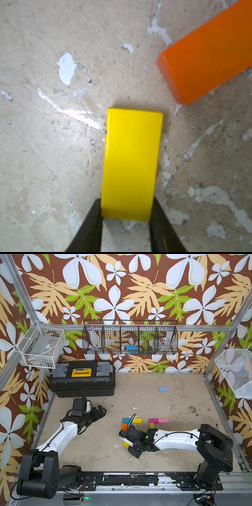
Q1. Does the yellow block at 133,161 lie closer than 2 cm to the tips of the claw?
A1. no

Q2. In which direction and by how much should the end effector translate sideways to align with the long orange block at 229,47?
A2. right: 5.1 cm

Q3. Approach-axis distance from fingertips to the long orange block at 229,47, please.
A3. about 1.6 cm

